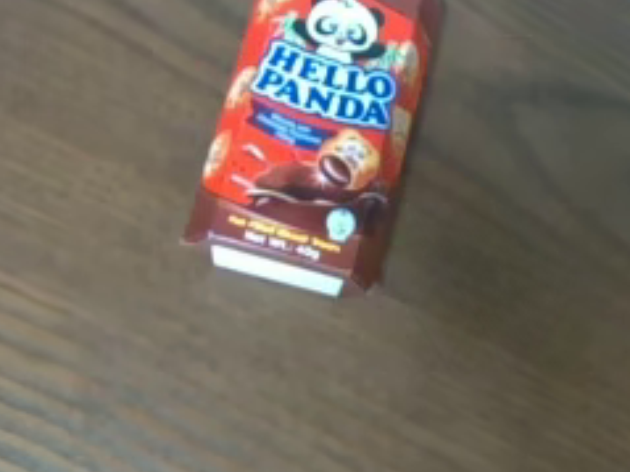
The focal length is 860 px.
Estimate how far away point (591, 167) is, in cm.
42.0
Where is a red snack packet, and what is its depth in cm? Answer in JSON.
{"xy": [296, 199], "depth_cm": 34.3}
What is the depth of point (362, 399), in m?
0.375
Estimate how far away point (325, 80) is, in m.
0.355
